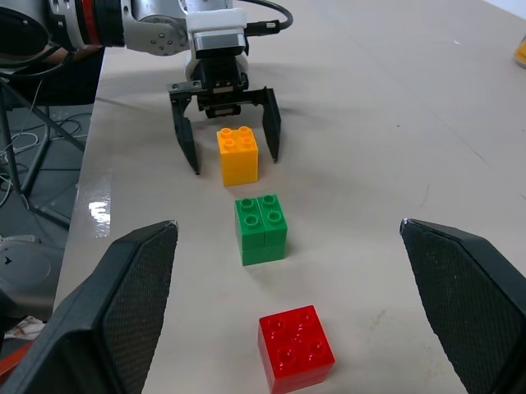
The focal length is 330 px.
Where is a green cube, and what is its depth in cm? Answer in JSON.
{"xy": [260, 229], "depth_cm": 21.1}
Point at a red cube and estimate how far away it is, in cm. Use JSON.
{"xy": [294, 348], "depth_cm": 16.0}
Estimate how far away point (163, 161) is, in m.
0.306
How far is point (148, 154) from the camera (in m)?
0.311
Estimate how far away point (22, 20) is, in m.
0.260
